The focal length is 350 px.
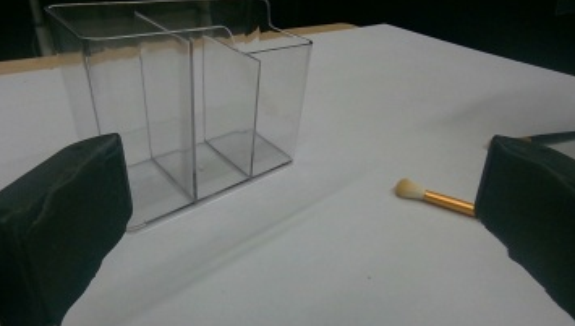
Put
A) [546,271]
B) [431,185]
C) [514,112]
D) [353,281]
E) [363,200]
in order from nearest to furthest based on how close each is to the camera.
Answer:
[546,271], [353,281], [363,200], [431,185], [514,112]

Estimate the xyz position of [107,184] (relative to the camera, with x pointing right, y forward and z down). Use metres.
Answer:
(-0.038, 0.074, 0.004)

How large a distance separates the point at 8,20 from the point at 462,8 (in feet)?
5.498

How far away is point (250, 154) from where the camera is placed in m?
0.220

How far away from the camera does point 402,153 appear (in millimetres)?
289

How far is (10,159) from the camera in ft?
0.736

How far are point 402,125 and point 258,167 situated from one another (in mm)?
166

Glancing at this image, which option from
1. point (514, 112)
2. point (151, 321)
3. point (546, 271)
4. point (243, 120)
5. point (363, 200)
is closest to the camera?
point (546, 271)

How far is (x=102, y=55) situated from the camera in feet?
0.435

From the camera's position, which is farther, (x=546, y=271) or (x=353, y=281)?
(x=353, y=281)

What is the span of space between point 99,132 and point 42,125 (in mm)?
157

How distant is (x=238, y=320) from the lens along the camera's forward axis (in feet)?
0.498

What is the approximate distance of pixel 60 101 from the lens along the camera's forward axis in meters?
0.297

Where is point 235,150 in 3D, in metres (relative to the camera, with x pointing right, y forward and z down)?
(-0.031, 0.208, -0.008)

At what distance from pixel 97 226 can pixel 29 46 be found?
5.870 feet

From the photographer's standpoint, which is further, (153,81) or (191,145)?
(191,145)

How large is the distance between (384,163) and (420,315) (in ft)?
0.429

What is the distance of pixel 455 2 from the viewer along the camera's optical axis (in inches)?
43.53

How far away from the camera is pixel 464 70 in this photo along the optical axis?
500mm

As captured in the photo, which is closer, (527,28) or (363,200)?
(363,200)

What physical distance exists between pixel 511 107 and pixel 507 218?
0.391 meters

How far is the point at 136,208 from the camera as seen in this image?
0.179m

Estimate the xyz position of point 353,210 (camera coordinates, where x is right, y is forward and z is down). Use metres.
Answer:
(0.042, 0.223, 0.030)
